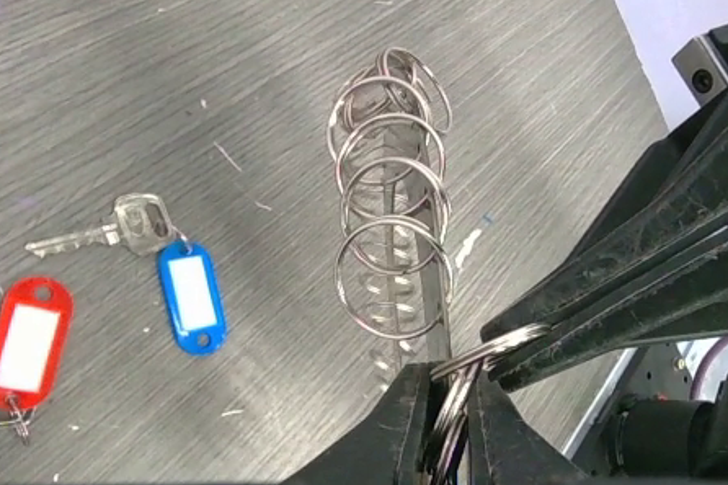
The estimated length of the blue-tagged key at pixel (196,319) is forty-eight millimetres.
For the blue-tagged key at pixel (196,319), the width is twenty-two millimetres.
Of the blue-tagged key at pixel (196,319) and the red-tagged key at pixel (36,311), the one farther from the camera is the blue-tagged key.
